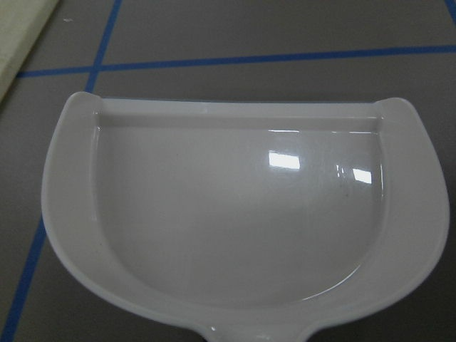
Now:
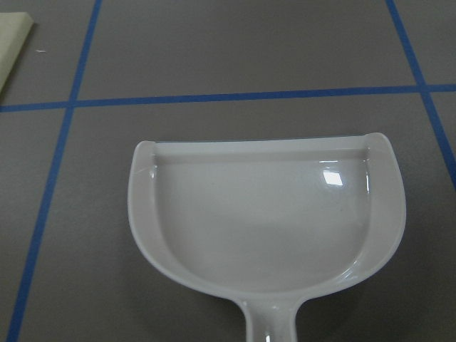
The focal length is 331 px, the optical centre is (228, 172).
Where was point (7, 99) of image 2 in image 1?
[32, 65]
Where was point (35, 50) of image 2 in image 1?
[63, 19]
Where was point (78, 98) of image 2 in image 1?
[103, 63]
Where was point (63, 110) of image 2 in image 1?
[87, 74]
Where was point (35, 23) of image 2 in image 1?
out of view
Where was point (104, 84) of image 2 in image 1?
[129, 50]
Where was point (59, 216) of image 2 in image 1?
hidden
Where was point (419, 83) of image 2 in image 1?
out of view
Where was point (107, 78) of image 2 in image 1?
[132, 44]
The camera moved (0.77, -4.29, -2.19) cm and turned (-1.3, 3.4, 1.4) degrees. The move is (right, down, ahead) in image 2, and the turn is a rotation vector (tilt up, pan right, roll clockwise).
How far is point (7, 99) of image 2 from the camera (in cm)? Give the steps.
Same point in image 1: (32, 65)
Lens distortion: small
Without the rotation = (32, 65) rotated by (1.3, -3.4, -1.4) degrees = (0, 58)
Shift in y = 58 - 99 = -41 px
Pixels from centre = 58 - 172 = -114 px
Depth = (focal length · move down - pixels from centre · move ahead) / shift = (331 · (-4.29) - (-114) · (-2.19)) / (-41) = (-1419.99 - 249.66) / (-41) = -1669.65 / (-41) = 40.7 cm
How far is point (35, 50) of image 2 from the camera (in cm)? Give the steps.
Same point in image 1: (63, 19)
Lens distortion: small
Without the rotation = (63, 19) rotated by (1.3, -3.4, -1.4) degrees = (32, 9)
Shift in y = 9 - 50 = -41 px
Pixels from centre = 9 - 172 = -163 px
Depth = (focal length · move down - pixels from centre · move ahead) / shift = (331 · (-4.29) - (-163) · (-2.19)) / (-41) = (-1419.99 - 356.97) / (-41) = -1776.96 / (-41) = 43.3 cm
